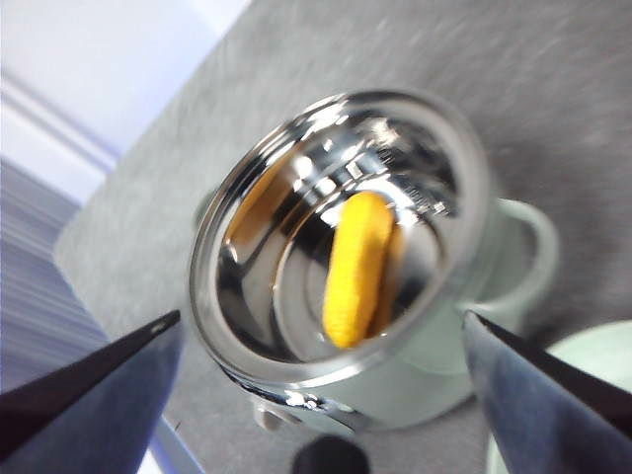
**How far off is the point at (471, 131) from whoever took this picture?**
27.6 cm

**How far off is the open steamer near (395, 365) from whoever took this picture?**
24.2 cm

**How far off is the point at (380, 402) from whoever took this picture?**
26.7 cm

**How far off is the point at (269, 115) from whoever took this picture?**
65.6 cm

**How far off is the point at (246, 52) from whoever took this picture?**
80.2 cm

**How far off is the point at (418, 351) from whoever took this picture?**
24.2 cm

